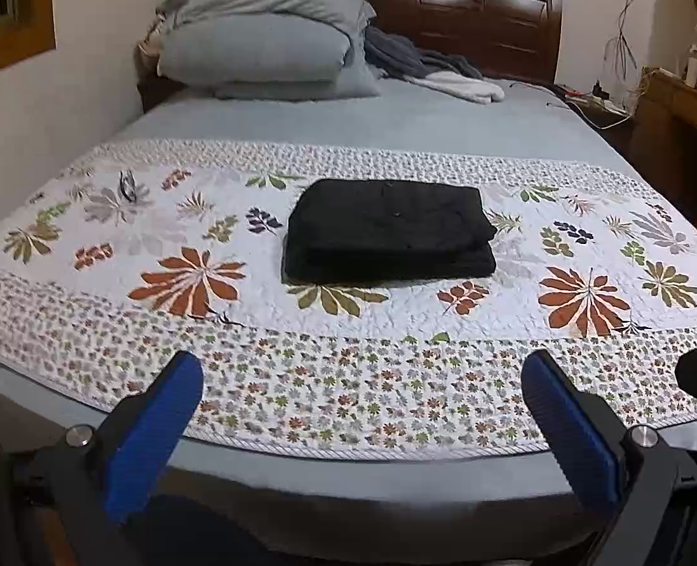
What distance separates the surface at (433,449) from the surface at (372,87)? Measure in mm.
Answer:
1347 mm
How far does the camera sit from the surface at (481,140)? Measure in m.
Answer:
1.104 m
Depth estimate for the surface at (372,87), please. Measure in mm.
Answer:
1365 mm
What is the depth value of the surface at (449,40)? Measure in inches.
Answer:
70.2 in
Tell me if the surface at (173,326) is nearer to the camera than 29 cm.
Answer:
Nope
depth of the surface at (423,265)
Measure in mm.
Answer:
591 mm
